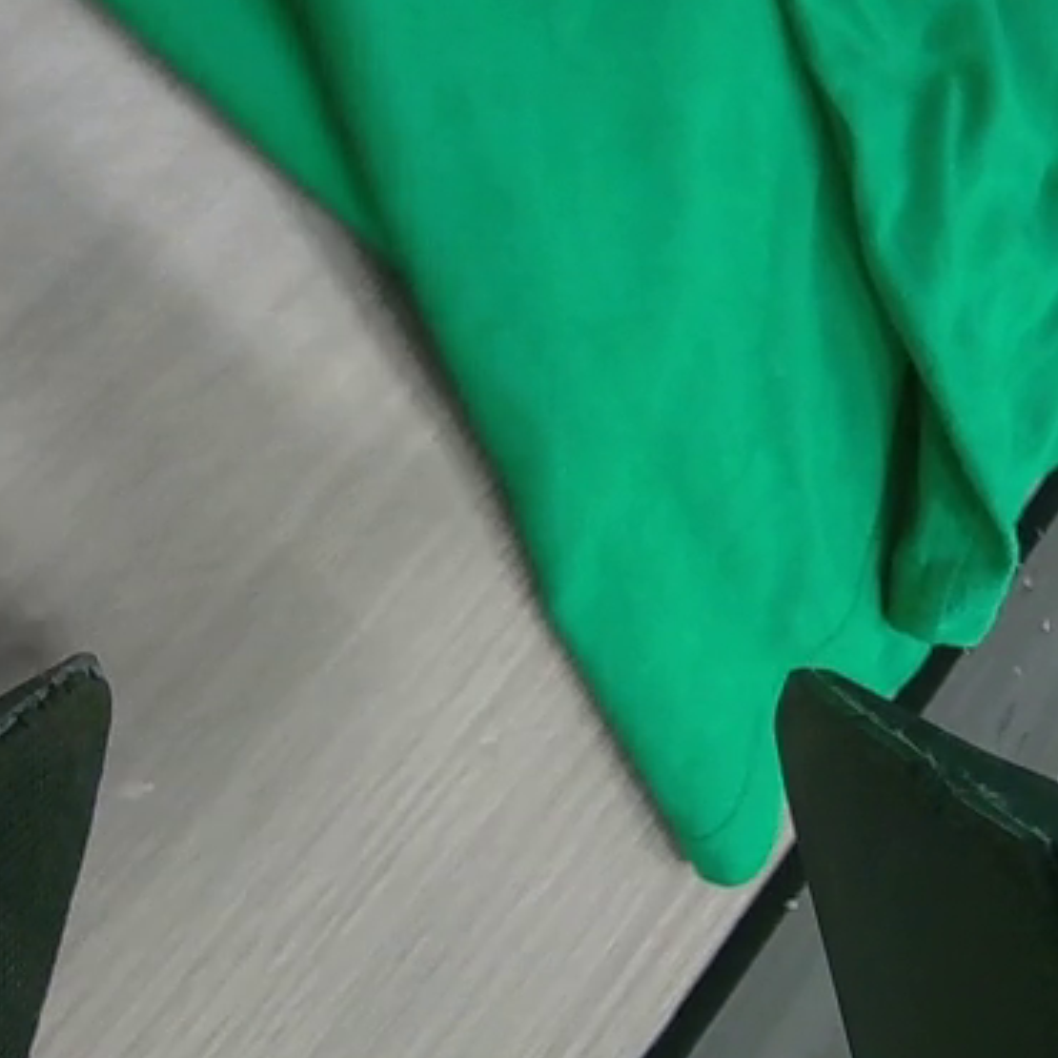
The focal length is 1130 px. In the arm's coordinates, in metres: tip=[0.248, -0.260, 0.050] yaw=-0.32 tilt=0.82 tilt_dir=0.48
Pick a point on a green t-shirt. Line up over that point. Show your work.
Green t-shirt: pixel (733, 152)
Going straight down, the gripper lands at: (311, 602)
Gap right in the picture ≈ 0.079 m
Gap up in the picture ≈ 0.068 m
Picture right, in the arm's axes = (cos(yaw), sin(yaw)) = (cos(-0.32), sin(-0.32)) = (0.949, -0.315)
Picture up, in the arm's axes = (-sin(yaw), cos(yaw)) = (0.315, 0.949)
Move = gap right × picture right + gap up × picture up = 0.079 × (0.949, -0.315) + 0.068 × (0.315, 0.949) = (0.096, 0.040) m
New position = tip + move = (0.248, -0.260) + (0.096, 0.040) = (0.344, -0.220) m
Distance to move = √(0.096² + 0.040²) = 0.104 m
Lined up already (within 0.02 m)? 0.104 ≥ 0.02, so no
